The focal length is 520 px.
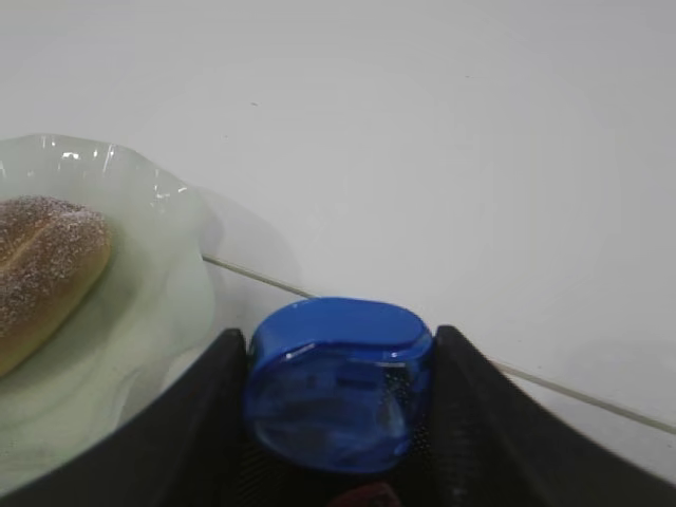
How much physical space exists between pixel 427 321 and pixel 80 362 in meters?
0.185

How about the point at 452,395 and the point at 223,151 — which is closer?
the point at 452,395

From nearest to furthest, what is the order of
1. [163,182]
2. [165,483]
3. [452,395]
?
[165,483]
[452,395]
[163,182]

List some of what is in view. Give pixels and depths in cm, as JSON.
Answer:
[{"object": "blue pencil sharpener", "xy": [338, 387], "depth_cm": 10.8}]

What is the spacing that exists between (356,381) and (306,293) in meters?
0.200

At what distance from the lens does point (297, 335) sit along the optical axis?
0.355ft

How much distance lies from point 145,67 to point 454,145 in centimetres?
28.4

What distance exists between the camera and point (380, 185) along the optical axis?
0.371m

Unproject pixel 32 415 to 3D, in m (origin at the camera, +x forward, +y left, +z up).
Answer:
(0.247, 0.146, -0.086)

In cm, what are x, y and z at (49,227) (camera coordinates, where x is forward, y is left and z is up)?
(25.4, 14.2, 0.3)

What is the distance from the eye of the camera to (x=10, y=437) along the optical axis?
0.238m

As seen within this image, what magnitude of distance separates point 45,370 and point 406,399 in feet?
0.733

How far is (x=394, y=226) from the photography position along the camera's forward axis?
344 millimetres

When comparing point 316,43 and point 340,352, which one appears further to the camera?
point 316,43

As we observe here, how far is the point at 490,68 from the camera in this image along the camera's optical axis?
1.579ft

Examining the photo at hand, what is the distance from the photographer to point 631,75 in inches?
18.85

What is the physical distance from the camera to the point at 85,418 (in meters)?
0.245

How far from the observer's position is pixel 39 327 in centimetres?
25.0
